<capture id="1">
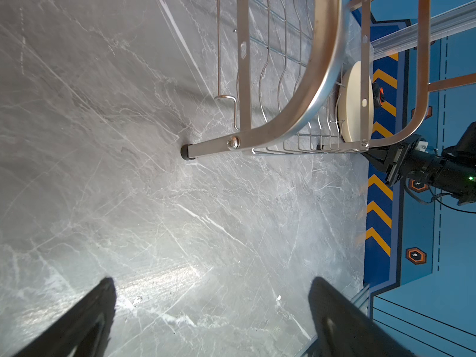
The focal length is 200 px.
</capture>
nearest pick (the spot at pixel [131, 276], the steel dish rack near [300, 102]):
The steel dish rack near [300, 102]
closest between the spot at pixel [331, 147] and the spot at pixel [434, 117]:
The spot at pixel [331, 147]
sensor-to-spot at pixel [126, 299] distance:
6.8 in
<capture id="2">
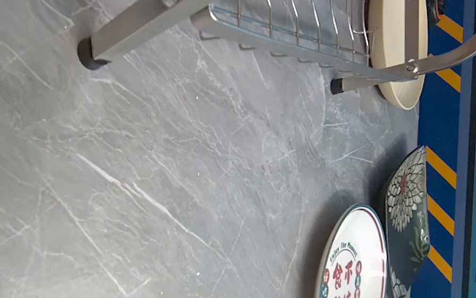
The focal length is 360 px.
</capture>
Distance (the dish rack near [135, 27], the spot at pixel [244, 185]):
6.8 in
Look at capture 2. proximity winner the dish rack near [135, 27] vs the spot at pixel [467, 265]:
The dish rack near [135, 27]
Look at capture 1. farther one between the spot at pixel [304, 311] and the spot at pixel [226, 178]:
The spot at pixel [304, 311]
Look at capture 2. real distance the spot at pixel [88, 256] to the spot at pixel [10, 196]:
2.1 in
